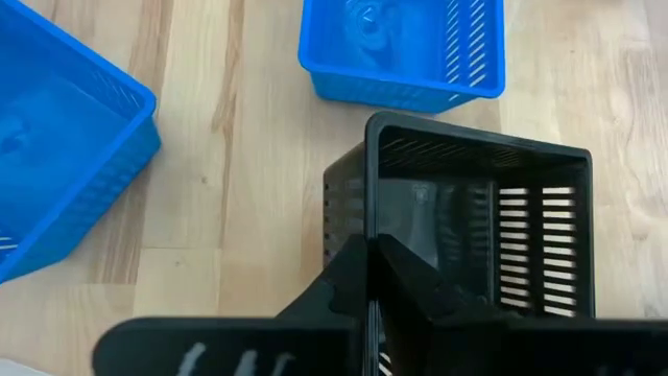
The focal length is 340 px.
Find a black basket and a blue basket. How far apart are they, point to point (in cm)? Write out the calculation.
Black basket: at (476, 193), depth ~ 17.7 cm
Blue basket: at (398, 53), depth ~ 24.0 cm
Gap across the image ~ 10.3 cm
Depth gap = 24.0 - 17.7 = 6.3 cm
Distance = sqrt(gap across the image**2 + depth gap**2) = sqrt(10.3**2 + 6.3**2) = 12.1 cm
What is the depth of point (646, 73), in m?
0.267
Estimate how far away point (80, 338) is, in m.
0.183
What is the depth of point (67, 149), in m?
0.201
